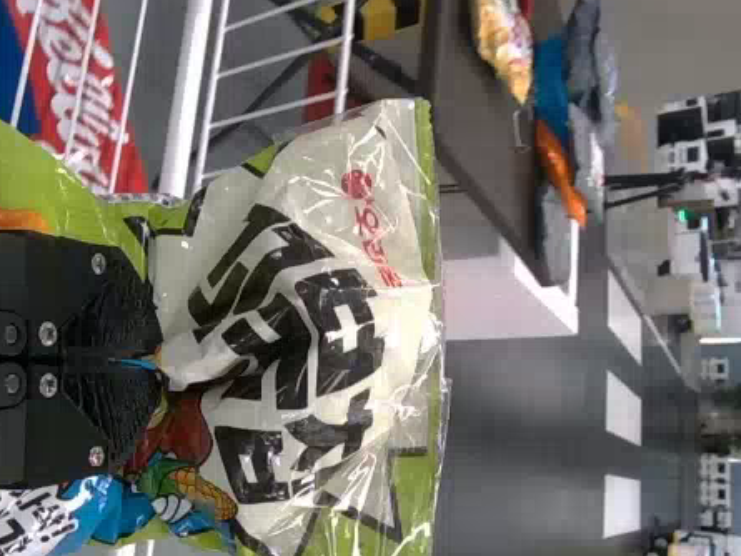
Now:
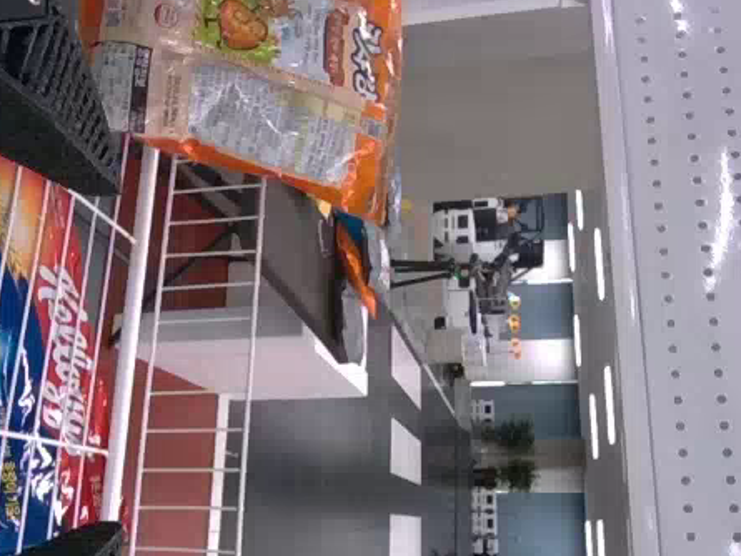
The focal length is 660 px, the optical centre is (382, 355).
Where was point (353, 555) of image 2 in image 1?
[563, 514]
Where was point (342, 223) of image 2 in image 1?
[543, 117]
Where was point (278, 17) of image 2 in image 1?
out of view
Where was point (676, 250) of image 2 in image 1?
out of view
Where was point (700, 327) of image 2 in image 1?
out of view
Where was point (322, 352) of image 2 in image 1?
[521, 273]
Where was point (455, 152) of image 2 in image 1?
[685, 34]
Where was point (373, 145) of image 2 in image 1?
out of view
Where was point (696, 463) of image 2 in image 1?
out of view
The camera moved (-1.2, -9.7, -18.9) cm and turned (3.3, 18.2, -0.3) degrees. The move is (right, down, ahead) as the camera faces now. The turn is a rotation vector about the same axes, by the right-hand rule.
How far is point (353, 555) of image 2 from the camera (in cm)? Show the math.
Match in image 1: (563, 514)
Lens distortion: small
Without the rotation = (563, 514) rotated by (-3.3, -18.2, 0.3) degrees = (349, 549)
Parallax in y = 549 - 555 = -6 px, too small to triangulate
Estimated depth: about 450.9 cm
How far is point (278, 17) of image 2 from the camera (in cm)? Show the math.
Match in image 1: out of view, so can't triangulate
Estimated depth: about 42.9 cm
